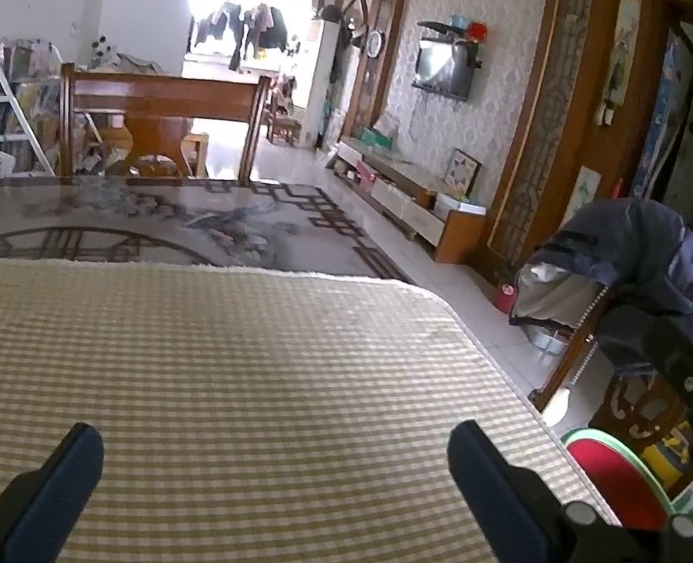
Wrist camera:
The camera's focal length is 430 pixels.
The spot at 548,216 is how far from the green-rimmed bin at 619,481, in cm?
Answer: I'd say 217 centimeters.
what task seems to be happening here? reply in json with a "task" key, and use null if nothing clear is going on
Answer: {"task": null}
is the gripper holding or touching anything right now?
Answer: nothing that i can see
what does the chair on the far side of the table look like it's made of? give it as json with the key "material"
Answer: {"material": "wood"}
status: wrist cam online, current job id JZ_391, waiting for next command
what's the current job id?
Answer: the current job id is JZ_391.
